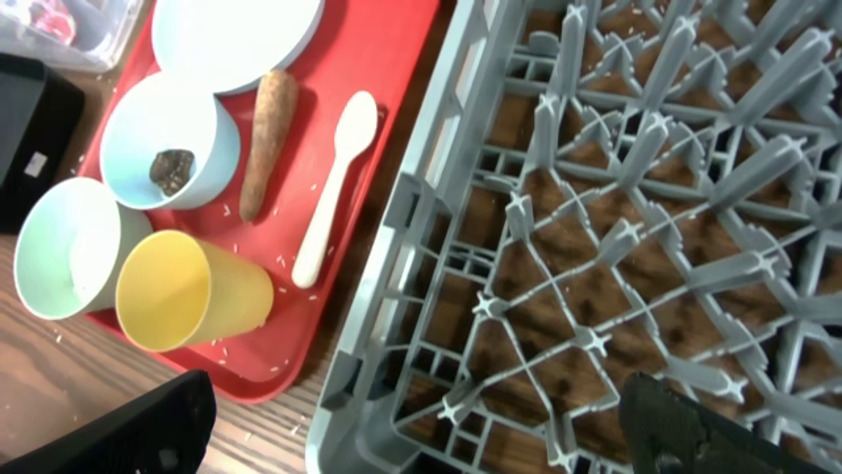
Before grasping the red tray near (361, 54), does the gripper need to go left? yes
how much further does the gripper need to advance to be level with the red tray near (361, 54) 31.7 cm ahead.
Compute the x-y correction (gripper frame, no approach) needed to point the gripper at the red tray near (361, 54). It's 4.9 cm left and 6.1 cm up in the gripper's frame.
